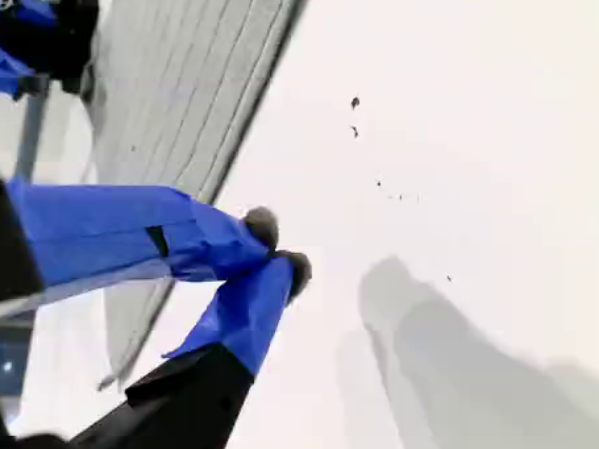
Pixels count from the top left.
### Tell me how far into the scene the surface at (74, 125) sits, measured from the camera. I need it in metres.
0.616 metres

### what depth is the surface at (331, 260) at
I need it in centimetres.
17.0 centimetres

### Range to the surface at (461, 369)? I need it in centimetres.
12.3 centimetres

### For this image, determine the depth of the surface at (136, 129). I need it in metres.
0.389 metres

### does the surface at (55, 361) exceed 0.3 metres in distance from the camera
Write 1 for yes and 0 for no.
1

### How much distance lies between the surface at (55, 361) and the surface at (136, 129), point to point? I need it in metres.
0.280 metres

